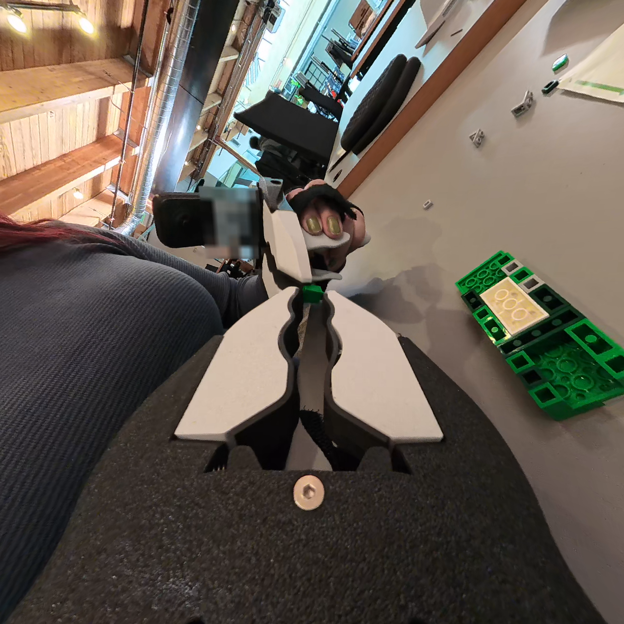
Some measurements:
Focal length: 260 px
camera to pixel x=206, y=299 longer than camera to pixel x=587, y=556? Yes.
Can you tell how far pixel x=4, y=274 is from the camera? About 24.5 centimetres.
please estimate depth for pixel x=374, y=56 About 217.8 centimetres.
Okay, pixel x=8, y=432 versus pixel x=364, y=381: which one's closer to the camera? Pixel x=364, y=381.
If I'm looking through this camera, how far away is pixel x=398, y=358? About 8.5 centimetres.
